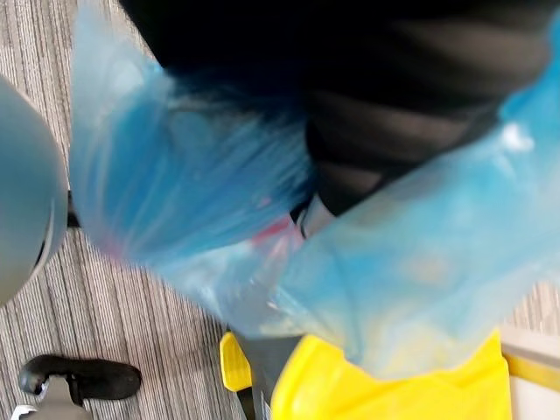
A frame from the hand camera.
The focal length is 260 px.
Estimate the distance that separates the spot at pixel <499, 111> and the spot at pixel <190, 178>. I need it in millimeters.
75 millimeters
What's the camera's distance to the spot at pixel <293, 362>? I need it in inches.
That's 9.6 inches.
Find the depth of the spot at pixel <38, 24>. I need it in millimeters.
The camera is 489 millimeters from the spot at pixel <38, 24>.
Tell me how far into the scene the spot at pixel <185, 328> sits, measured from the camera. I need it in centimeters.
Depth: 57.7 centimeters.
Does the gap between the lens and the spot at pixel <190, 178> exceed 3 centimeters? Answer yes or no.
yes
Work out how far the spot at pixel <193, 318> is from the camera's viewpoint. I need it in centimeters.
Close to 58.6 centimeters.
